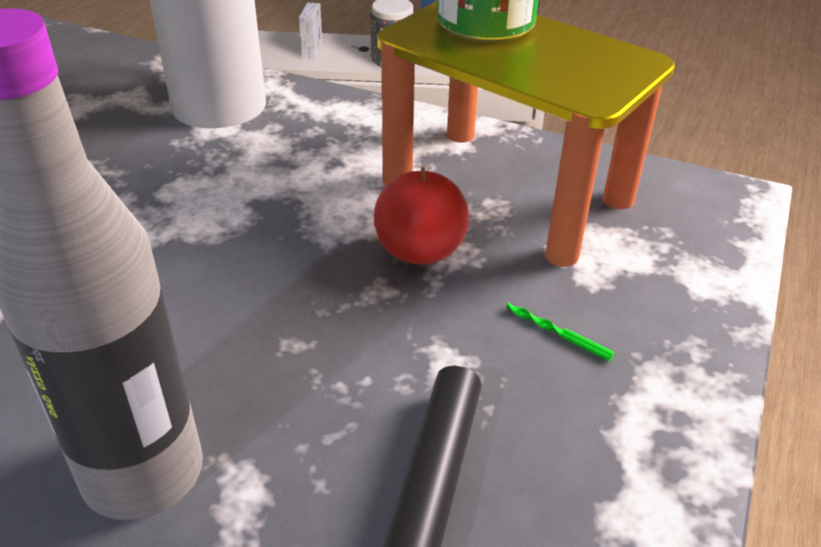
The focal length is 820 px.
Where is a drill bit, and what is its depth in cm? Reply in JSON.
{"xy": [564, 333], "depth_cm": 47.6}
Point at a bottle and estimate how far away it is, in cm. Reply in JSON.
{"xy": [85, 298], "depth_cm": 29.7}
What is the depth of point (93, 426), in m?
0.339
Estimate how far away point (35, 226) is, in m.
0.284
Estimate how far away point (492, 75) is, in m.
0.492
